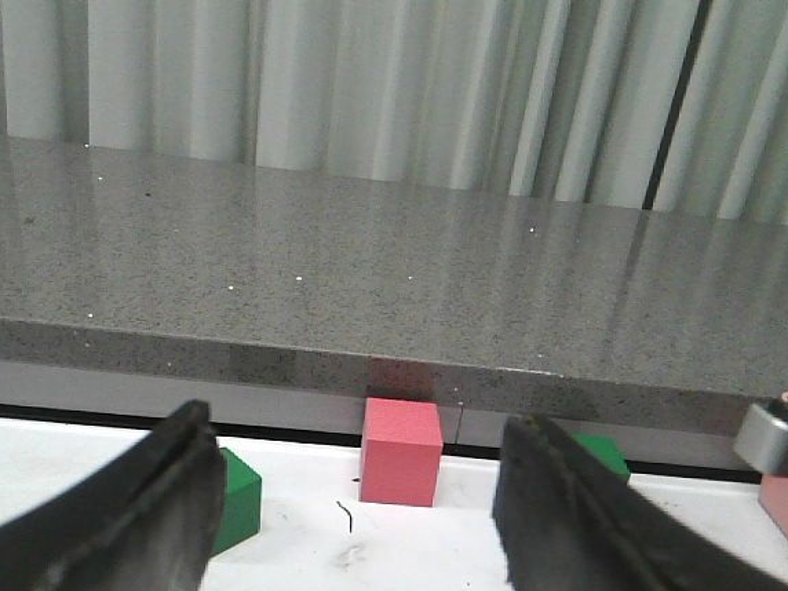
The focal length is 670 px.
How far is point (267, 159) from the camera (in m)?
1.150
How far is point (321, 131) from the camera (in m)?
1.155
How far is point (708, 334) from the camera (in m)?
0.698
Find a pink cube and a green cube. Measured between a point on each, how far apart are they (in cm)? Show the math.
Pink cube: at (402, 444), depth ≈ 51.8 cm
Green cube: at (240, 520), depth ≈ 47.8 cm
Difference across the image ≈ 12.4 cm
Depth difference = 51.8 - 47.8 = 4.0 cm
Distance = √(difference across the image² + depth difference²) = √(12.4² + 4.0²) = 13.0 cm
